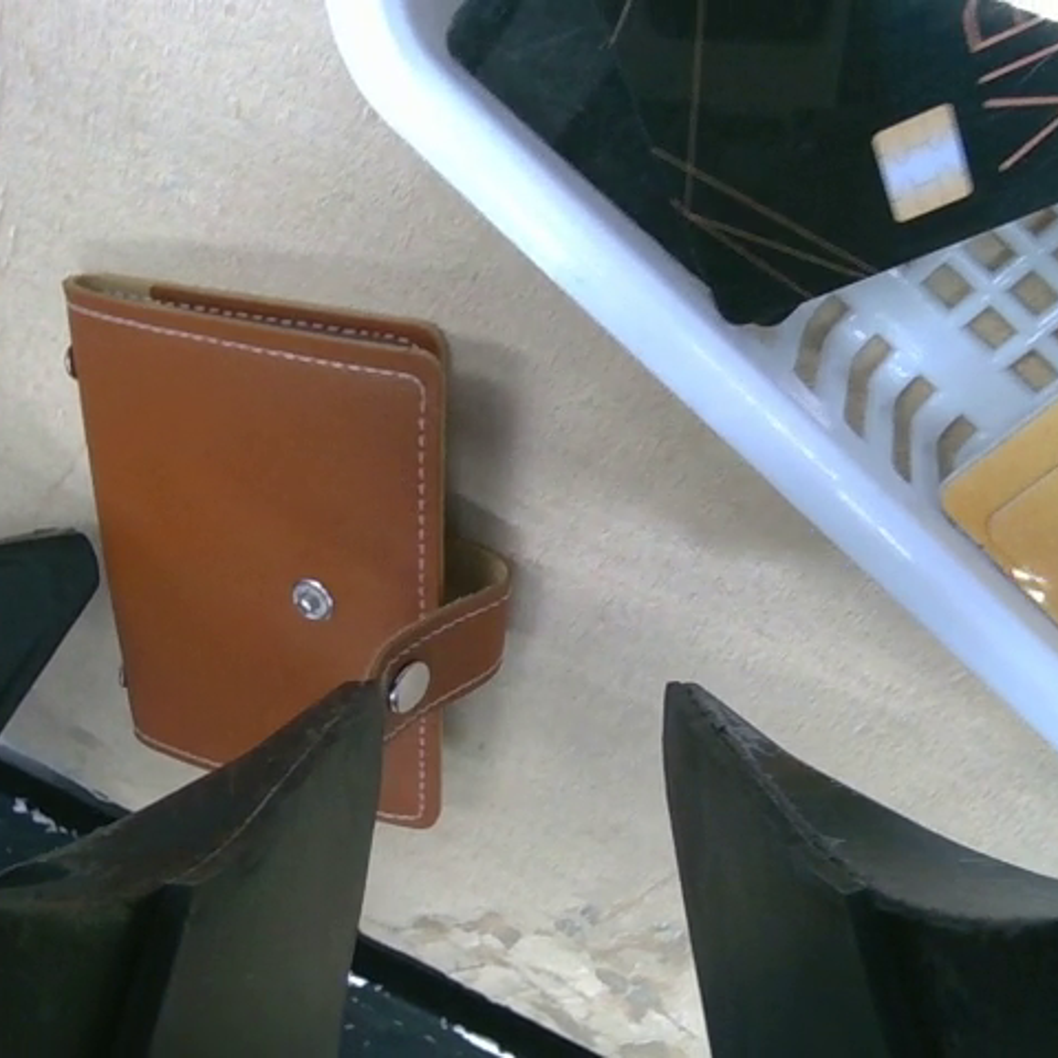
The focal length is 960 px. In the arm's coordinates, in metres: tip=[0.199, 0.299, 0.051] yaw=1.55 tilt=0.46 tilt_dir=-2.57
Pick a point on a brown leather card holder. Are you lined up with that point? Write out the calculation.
Brown leather card holder: at (296, 583)
Spot straight below the gripper: (581, 583)
Gap right in the image ≈ -0.052 m
Gap up in the image ≈ 0.003 m
Image right, in the arm's axes = (cos(yaw), sin(yaw)) = (cos(1.55), sin(1.55)) = (0.021, 1.000)
Image up, in the arm's axes = (-sin(yaw), cos(yaw)) = (-1.000, 0.021)
Move = gap right × image right + gap up × image up = -0.052 × (0.021, 1.000) + 0.003 × (-1.000, 0.021) = (-0.004, -0.052) m
Target = tip + move = (0.199, 0.299) + (-0.004, -0.052) = (0.195, 0.247) m
Length of the move = √((-0.004)² + (-0.052)²) = 0.052 m
Lined up (within 0.02 m)? 0.052 ≥ 0.02, so no
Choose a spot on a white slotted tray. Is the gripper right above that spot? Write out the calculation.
White slotted tray: at (860, 395)
Spot straight below the gripper: (581, 583)
Gap right in the image ≈ 0.045 m
Gap up in the image ≈ 0.046 m
Image right, in the arm's axes = (cos(yaw), sin(yaw)) = (cos(1.55), sin(1.55)) = (0.021, 1.000)
Image up, in the arm's axes = (-sin(yaw), cos(yaw)) = (-1.000, 0.021)
Move = gap right × image right + gap up × image up = 0.045 × (0.021, 1.000) + 0.046 × (-1.000, 0.021) = (-0.045, 0.046) m
Target = tip + move = (0.199, 0.299) + (-0.045, 0.046) = (0.154, 0.345) m
Length of the move = √((-0.045)² + 0.046²) = 0.064 m
Lined up (within 0.02 m)? 0.064 ≥ 0.02, so no
